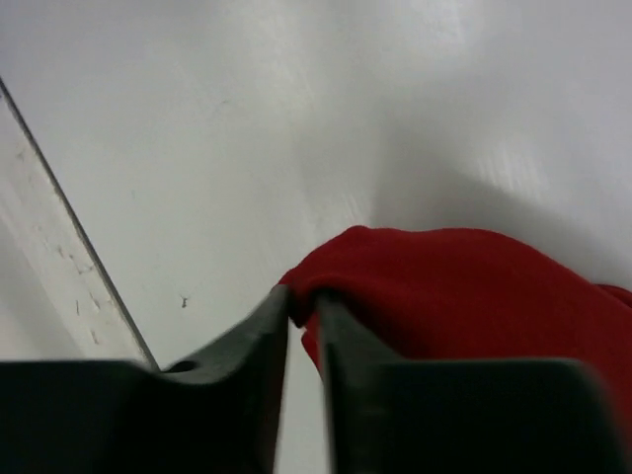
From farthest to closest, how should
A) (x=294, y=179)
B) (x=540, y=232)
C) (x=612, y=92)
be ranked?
(x=294, y=179), (x=540, y=232), (x=612, y=92)

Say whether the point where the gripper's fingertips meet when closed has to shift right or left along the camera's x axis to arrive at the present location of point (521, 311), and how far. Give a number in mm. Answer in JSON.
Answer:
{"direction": "right", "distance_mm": 104}

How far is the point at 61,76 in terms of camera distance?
12.07 inches

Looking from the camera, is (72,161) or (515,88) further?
(72,161)

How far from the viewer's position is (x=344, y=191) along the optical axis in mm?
272

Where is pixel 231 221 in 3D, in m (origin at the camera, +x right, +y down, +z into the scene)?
(-0.068, -0.014, 0.308)

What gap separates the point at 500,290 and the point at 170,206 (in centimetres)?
25.3

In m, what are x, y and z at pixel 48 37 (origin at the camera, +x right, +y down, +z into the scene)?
(-0.208, -0.156, 0.298)

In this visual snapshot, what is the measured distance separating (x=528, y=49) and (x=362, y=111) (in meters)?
0.097

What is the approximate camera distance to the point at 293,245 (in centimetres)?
29.9

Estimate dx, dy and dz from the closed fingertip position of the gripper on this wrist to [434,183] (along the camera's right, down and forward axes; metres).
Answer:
(0.080, -0.056, 0.103)

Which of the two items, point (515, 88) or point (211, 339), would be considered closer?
point (515, 88)

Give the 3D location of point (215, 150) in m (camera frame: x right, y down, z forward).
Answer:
(-0.076, -0.066, 0.290)

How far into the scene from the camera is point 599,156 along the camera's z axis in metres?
0.220

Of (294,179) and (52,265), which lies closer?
(294,179)

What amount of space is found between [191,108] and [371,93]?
132 mm

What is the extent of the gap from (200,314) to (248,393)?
1.014 ft

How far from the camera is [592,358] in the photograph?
19.0cm

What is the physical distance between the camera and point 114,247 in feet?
1.165

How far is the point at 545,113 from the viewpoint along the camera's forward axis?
221 millimetres

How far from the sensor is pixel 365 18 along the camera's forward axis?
230 millimetres

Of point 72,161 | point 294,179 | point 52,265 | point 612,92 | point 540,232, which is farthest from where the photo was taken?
point 52,265

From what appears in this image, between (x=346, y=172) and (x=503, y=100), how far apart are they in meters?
0.104

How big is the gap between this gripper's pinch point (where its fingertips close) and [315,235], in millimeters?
143

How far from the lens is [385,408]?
0.103 feet

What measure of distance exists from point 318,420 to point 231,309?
0.430 feet

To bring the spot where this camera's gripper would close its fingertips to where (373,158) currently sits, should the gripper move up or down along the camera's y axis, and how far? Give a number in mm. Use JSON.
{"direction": "up", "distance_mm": 73}
